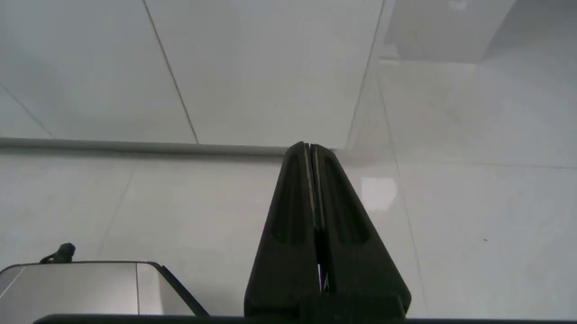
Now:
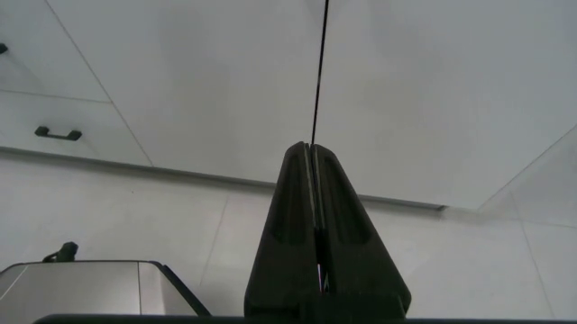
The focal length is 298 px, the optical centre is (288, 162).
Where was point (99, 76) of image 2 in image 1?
out of view
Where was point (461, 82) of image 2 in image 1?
[272, 22]
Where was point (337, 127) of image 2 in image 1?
[196, 78]
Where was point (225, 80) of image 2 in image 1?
[80, 39]
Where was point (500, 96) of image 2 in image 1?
[310, 33]
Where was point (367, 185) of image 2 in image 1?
[251, 137]
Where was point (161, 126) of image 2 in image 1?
[45, 93]
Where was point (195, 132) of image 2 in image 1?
[78, 97]
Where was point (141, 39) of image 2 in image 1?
out of view
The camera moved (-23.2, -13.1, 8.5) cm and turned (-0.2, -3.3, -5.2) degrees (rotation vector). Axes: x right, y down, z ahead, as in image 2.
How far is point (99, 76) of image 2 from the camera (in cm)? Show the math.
Same point in image 1: out of view, so can't triangulate
Depth: about 51.1 cm
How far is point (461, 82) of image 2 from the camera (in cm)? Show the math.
Same point in image 1: (272, 22)
Lens distortion: small
Corrected for the turn = (272, 22) rotated by (0.2, 3.3, 5.2) degrees = (302, 21)
Parallax in x = 302 - 461 = -159 px
Pixels from centre = 302 - 288 = 14 px
Depth = (focal length * move right - pixels from centre * move ahead) / parallax = (298 * (-23.2) - 14 * 8.5) / (-159) = (-6913.6 - 119) / (-159) = -7032.6 / (-159) = 44.2 cm
